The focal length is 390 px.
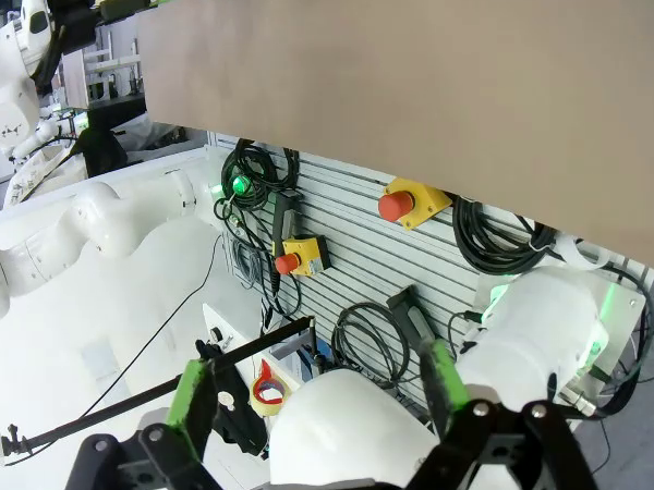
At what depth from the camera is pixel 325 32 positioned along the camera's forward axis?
43.9 cm

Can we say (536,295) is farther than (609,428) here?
No

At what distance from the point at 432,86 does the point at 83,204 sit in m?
0.73

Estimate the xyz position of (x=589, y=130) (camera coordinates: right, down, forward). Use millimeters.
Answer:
(220, -97, 271)

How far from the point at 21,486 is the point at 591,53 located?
293.9 cm

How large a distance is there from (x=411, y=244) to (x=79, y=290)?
174.9 cm

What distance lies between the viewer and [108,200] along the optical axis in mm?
756

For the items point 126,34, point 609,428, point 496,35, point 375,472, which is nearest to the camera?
point 375,472

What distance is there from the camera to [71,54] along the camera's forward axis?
2493 mm

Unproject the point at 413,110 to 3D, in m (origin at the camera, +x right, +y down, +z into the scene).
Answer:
(0.093, -0.144, 0.398)

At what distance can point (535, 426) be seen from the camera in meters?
0.09

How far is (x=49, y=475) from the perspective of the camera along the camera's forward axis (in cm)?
167.6

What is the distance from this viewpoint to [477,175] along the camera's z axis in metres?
0.37

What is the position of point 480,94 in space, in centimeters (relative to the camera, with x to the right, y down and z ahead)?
(14.5, -14.3, 33.6)

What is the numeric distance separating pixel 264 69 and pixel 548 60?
0.41 m

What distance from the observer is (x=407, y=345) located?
72.2 centimetres

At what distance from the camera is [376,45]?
15.65 inches

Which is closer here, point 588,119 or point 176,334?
point 588,119

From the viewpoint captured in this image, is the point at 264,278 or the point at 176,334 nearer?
the point at 264,278

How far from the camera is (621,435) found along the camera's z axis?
117.1cm

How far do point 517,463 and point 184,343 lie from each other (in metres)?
2.40

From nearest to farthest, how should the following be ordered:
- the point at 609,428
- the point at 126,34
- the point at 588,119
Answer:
the point at 588,119 < the point at 609,428 < the point at 126,34

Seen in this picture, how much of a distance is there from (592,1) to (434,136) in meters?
0.22
